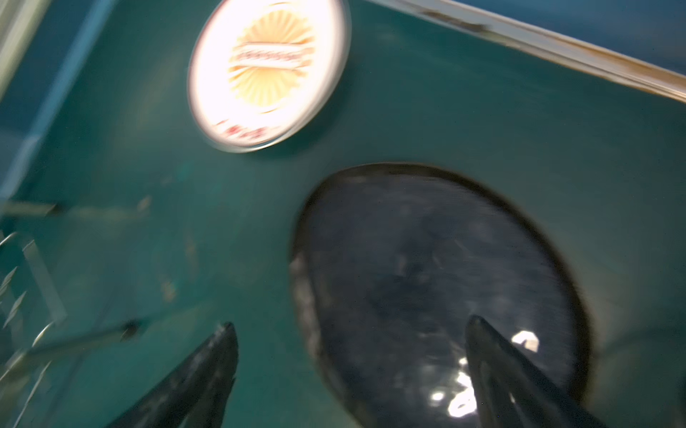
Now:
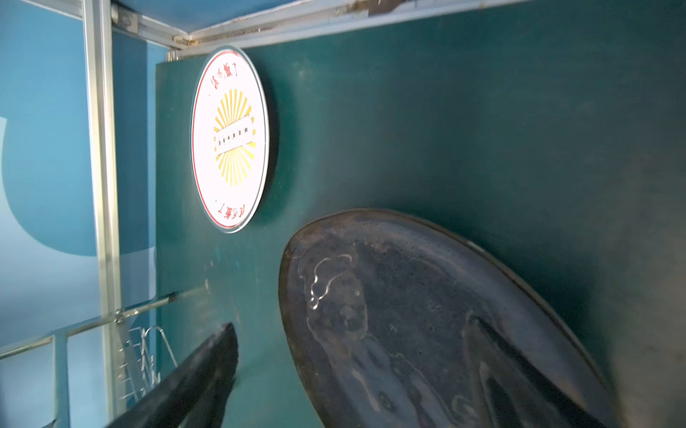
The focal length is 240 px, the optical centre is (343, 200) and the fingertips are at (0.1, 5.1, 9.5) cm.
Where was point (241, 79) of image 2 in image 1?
[310, 7]
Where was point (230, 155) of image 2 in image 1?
[256, 72]
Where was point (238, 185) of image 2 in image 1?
[258, 106]
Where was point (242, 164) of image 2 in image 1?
[270, 87]
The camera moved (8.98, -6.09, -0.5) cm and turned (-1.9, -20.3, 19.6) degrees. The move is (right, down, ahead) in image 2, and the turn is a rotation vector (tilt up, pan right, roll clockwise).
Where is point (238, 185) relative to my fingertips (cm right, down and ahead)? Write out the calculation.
In image 1: (258, 106)
Lens distortion: small
Corrected for the turn = (258, 106) rotated by (1.9, 20.3, -19.6) degrees = (319, 122)
Parallax in x = 319 - 238 = 81 px
Pixels from centre = 319 - 343 = -24 px
Depth = (focal length * move right - pixels from centre * move ahead) / parallax = (240 * 8.98 - (-24) * (-0.5)) / 81 = (2155.2 - 12) / 81 = 2143.2 / 81 = 26.5 cm
Right of the camera = (x - centre x) * depth / focal length = (238 - 343) * 26.5 / 240 = -11.6 cm
Down from the camera = (y - centre y) * depth / focal length = (185 - 200) * 26.5 / 240 = -1.7 cm
From the fingertips = (right, down, depth) - fingertips = (-11.6, -1.7, 26.5) - (0.1, 5.1, 9.5) = (-11.7, -6.8, 17.0) cm
Between the fingers? no
